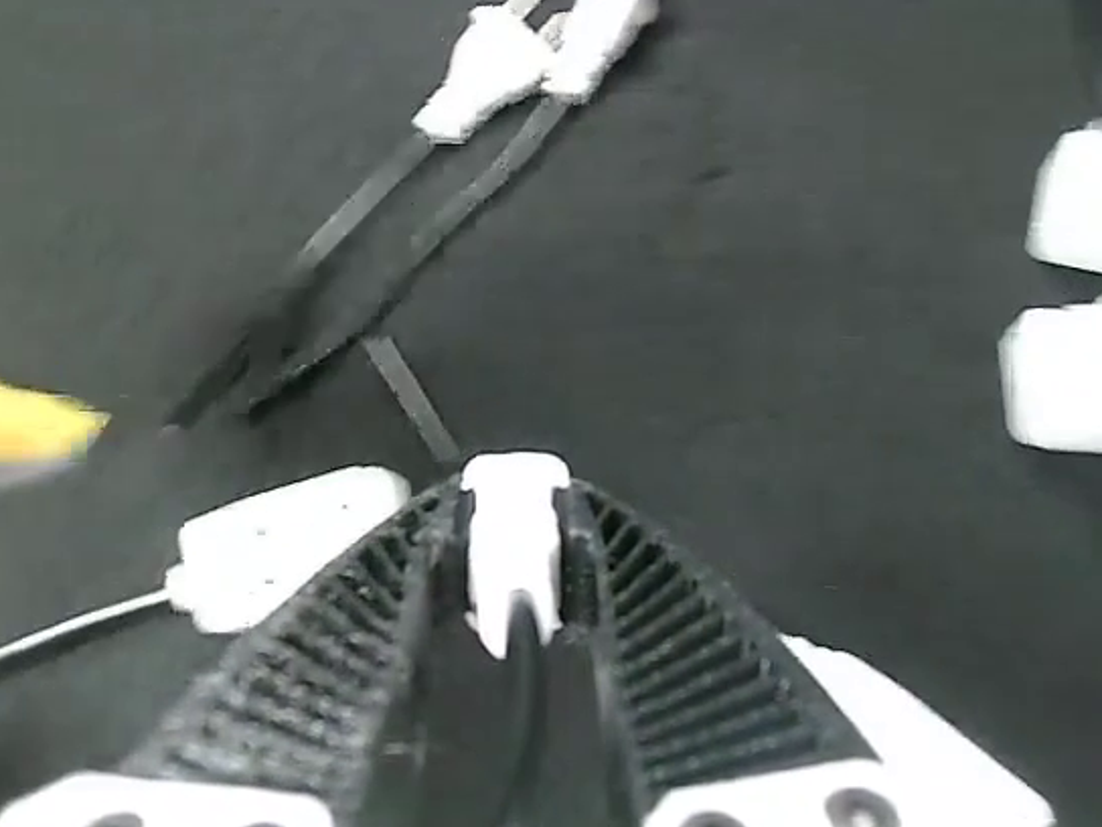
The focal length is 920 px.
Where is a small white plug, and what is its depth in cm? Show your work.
Pixel: (499, 63)
Edge pixels: (453, 44), (535, 89)
Apparent span = √((535 - 453)² + (89 - 44)²) = 94 px
True span ≈ 2.8 cm
Distance = focal length · true span / apparent span = 920 · 2.8 / 94 = 27.4 cm
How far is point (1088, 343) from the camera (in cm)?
21.2
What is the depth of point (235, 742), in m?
0.084
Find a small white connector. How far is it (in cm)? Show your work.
Pixel: (616, 3)
Edge pixels: (576, 2), (645, 25)
Apparent span = √((645 - 576)² + (25 - 2)²) = 73 px
True span ≈ 2.2 cm
Distance = focal length · true span / apparent span = 920 · 2.2 / 73 = 27.7 cm
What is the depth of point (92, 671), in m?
0.225
